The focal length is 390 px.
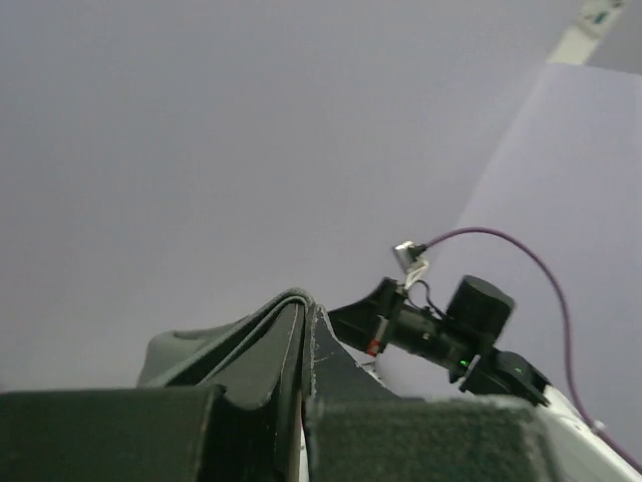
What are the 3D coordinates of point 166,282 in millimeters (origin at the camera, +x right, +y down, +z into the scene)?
(-283, 67, 682)

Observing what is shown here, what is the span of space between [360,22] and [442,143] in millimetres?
313

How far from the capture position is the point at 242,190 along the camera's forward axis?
65.0 cm

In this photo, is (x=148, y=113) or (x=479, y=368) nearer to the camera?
(x=479, y=368)

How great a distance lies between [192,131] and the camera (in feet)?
1.836

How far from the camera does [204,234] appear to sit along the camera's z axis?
66.3 centimetres

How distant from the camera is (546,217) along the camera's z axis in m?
0.813

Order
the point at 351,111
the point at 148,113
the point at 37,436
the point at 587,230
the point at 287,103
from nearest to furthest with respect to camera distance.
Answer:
the point at 37,436 → the point at 148,113 → the point at 287,103 → the point at 351,111 → the point at 587,230

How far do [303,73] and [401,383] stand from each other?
2.920 feet

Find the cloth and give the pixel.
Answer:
(202, 351)

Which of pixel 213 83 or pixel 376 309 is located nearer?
pixel 376 309

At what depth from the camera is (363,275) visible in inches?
36.49

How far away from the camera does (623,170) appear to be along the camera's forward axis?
2.292 feet

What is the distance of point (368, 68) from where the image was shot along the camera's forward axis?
0.635 m

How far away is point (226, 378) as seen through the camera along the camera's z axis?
7.7 cm

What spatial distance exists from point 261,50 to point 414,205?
1.548 feet

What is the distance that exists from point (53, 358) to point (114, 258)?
0.225m

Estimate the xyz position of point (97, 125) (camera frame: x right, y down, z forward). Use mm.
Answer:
(-298, -154, 502)
